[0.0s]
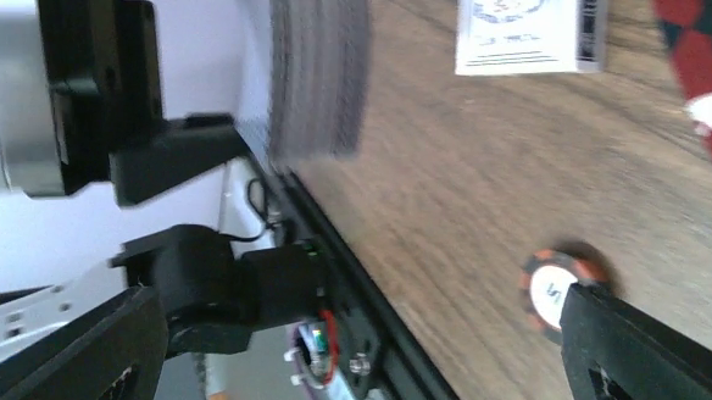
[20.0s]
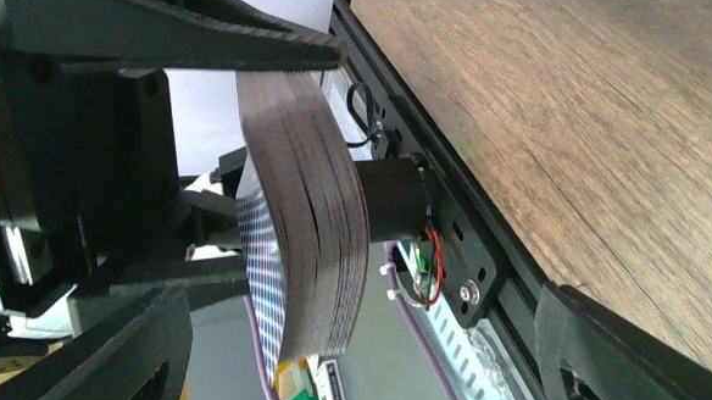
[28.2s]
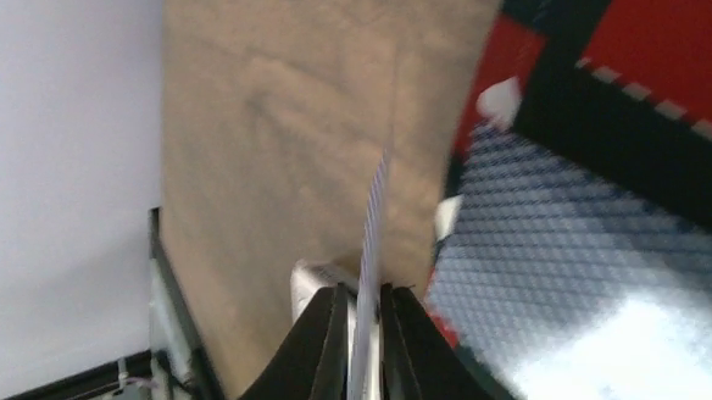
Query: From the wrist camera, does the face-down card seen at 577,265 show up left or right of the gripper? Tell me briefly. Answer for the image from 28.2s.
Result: right
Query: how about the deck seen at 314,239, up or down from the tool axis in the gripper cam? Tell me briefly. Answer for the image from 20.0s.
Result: Shift up.
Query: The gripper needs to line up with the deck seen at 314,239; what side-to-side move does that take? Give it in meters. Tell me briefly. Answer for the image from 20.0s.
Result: Roughly 0.010 m left for the deck seen at 314,239.
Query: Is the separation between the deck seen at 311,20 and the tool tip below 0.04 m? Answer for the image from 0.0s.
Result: No
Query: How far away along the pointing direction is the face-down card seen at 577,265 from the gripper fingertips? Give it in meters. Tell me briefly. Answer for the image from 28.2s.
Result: It's 0.013 m.
